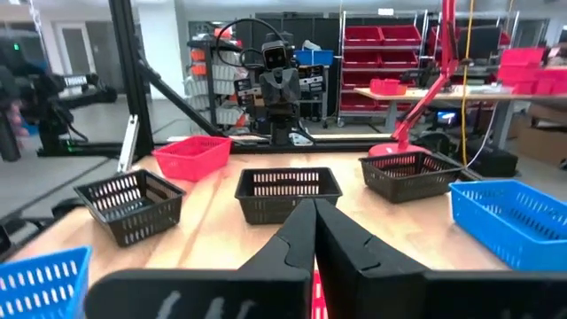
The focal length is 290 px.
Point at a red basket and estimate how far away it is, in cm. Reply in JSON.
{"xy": [178, 159], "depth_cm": 57.4}
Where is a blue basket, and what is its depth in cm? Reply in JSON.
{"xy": [516, 231], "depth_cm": 31.3}
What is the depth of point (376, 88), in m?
2.426
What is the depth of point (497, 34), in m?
3.445
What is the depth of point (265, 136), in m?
0.790
